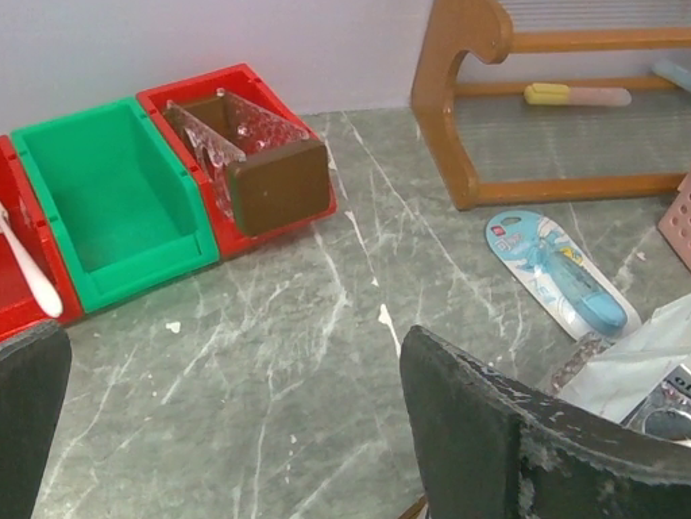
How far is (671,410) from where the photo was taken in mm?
361

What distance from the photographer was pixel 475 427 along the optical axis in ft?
0.334

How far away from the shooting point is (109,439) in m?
0.399

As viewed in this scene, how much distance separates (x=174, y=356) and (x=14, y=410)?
0.356 meters

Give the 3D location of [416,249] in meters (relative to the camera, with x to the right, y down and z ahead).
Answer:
(0.063, -0.009, 0.561)

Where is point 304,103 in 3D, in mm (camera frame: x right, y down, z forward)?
(-49, -178, 669)

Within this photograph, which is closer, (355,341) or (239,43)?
(355,341)

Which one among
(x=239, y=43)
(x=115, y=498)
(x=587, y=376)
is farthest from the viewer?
(x=239, y=43)

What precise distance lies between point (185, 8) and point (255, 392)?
14.76 inches

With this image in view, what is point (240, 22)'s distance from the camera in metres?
0.580

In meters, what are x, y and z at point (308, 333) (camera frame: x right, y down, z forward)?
(-0.032, 0.061, 0.484)

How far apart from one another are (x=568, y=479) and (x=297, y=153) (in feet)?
1.256

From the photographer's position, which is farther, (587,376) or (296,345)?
(296,345)

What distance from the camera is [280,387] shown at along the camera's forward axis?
17.64 inches

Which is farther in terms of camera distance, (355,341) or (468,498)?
(355,341)

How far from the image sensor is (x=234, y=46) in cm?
59.7

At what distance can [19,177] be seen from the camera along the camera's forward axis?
44.7 centimetres

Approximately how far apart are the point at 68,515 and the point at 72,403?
8.3 centimetres

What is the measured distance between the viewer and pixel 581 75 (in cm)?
73.6

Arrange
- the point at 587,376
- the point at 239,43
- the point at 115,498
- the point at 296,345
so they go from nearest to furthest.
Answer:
the point at 587,376 → the point at 115,498 → the point at 296,345 → the point at 239,43

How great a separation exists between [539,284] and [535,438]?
0.488 metres

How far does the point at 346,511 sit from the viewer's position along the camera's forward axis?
39.7 cm
